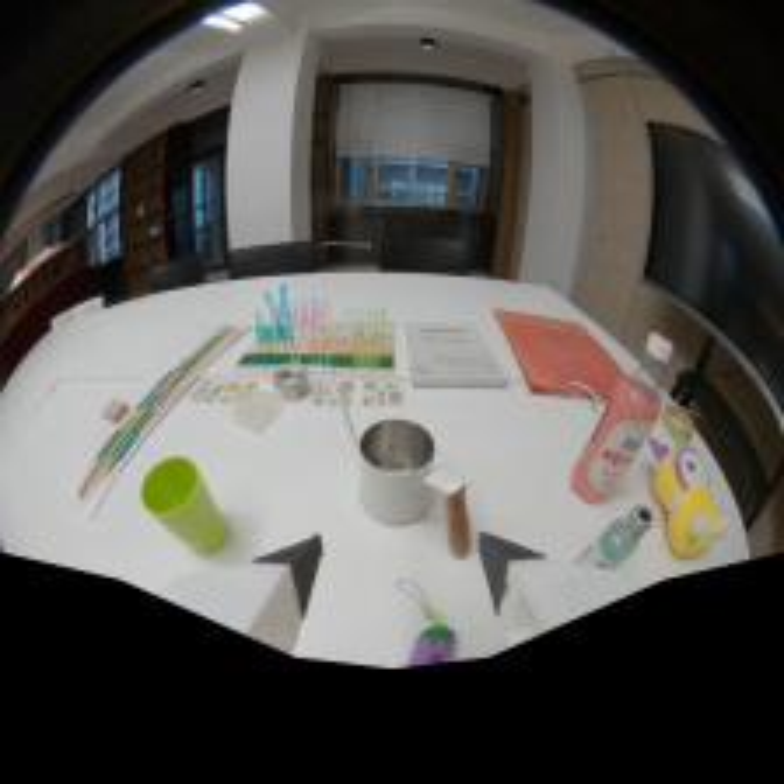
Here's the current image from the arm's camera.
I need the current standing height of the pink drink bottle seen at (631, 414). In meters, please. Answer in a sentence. The pink drink bottle seen at (631, 414) rises 0.19 m from the table.
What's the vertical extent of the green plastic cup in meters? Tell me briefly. The green plastic cup rises 0.09 m from the table.
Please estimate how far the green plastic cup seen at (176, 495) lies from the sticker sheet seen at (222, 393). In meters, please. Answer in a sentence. The Euclidean distance from the green plastic cup seen at (176, 495) to the sticker sheet seen at (222, 393) measures 0.25 m.
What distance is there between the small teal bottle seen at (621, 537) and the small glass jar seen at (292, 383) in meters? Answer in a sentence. Measured point to point, the small teal bottle seen at (621, 537) and the small glass jar seen at (292, 383) are 0.46 m apart.
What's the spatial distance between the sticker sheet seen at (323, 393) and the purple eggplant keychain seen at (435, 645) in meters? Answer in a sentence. distance from the sticker sheet seen at (323, 393) to the purple eggplant keychain seen at (435, 645) is roughly 0.39 m
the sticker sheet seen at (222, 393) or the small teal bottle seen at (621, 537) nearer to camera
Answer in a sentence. In the comparison between the sticker sheet seen at (222, 393) and the small teal bottle seen at (621, 537), the closer to the camera is the small teal bottle.
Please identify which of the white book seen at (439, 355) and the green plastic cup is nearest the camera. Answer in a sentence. The nearer to the camera, of the white book seen at (439, 355) and the green plastic cup, is the green plastic cup.
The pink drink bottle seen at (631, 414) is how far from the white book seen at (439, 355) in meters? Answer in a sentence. Taking depth into account, the white book seen at (439, 355) and the pink drink bottle seen at (631, 414) are 0.38 m apart.
